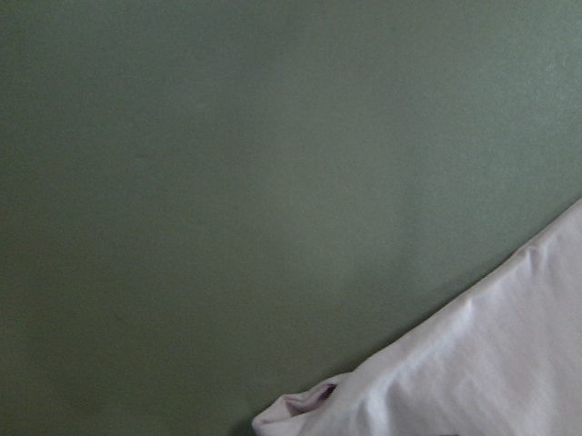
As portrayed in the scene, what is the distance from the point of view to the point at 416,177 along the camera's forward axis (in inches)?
7.01

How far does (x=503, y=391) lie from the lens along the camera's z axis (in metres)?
0.16

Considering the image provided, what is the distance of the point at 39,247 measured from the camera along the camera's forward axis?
17.1 centimetres

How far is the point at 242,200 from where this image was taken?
0.576 feet

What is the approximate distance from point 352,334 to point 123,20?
0.17 m

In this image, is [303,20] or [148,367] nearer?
[148,367]

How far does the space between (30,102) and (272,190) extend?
110 mm

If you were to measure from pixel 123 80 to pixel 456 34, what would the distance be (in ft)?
0.48

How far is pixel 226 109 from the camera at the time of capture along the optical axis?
0.18 meters

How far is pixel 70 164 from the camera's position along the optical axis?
0.18 meters

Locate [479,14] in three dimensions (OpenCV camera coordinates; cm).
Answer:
(8.5, -9.3, 18.9)

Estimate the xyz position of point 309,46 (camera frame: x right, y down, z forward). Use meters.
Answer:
(0.008, -0.076, 0.186)

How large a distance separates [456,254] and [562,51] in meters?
0.10

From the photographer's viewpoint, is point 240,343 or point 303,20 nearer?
point 240,343

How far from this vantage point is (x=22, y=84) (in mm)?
181

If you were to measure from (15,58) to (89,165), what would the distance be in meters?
0.06

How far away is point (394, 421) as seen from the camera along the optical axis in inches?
6.36

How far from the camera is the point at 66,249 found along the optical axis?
17.1 cm

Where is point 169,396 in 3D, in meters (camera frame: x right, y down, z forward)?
(-0.047, 0.068, 0.164)

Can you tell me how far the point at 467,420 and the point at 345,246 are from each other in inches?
3.19
